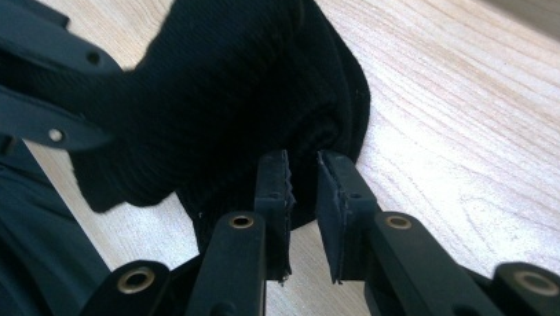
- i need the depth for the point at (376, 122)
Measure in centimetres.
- Around 12.6 cm.
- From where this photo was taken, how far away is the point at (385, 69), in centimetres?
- Close to 12.9 cm.
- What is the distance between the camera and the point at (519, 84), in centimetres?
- 11.5 cm, roughly.
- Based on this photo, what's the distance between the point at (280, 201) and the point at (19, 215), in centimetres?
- Around 27.2 cm, point to point.
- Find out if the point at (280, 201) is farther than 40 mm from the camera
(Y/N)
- Y
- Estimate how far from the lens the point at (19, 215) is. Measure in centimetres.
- It's about 23.6 cm away.
